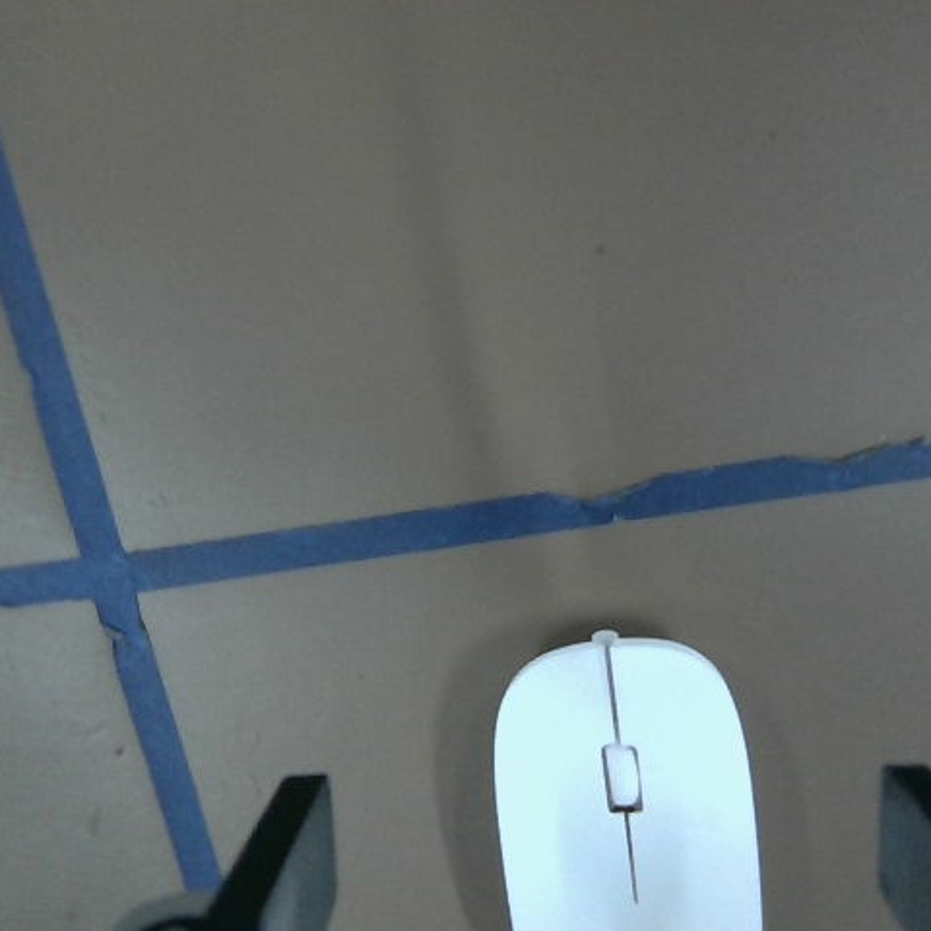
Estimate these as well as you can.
left-right and up-down from the gripper's centerline to the mouse seen at (627, 817): Right 9 mm, then down 23 mm
the mouse seen at (627, 817) distance along gripper axis: 34 mm
